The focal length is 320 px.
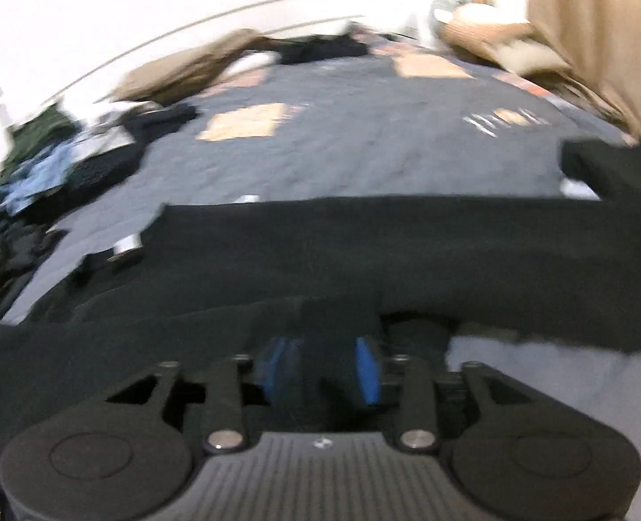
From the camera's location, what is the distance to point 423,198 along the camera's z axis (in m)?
0.323

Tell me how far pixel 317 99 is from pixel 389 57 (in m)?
0.487

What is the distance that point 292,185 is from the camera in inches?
17.90

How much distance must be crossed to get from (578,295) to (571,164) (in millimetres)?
251

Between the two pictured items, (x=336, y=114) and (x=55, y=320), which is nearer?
(x=55, y=320)

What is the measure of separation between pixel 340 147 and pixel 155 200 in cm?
34.1

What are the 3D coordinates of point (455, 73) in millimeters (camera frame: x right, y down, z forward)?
(377, -526, 755)

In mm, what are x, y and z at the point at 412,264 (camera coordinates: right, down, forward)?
(75, 3, 262)

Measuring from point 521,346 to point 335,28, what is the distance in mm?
1668

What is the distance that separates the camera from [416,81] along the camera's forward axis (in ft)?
2.464

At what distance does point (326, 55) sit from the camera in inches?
43.35

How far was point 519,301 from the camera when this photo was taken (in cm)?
20.3

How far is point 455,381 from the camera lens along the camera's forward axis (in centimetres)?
8.3

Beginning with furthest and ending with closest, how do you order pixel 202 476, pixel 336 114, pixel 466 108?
pixel 336 114
pixel 466 108
pixel 202 476

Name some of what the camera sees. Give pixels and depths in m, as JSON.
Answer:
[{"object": "grey quilt", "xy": [370, 146], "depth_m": 0.490}]

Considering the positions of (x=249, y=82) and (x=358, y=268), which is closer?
(x=358, y=268)

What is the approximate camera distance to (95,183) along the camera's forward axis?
1.931 ft

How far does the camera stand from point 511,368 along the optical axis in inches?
7.98
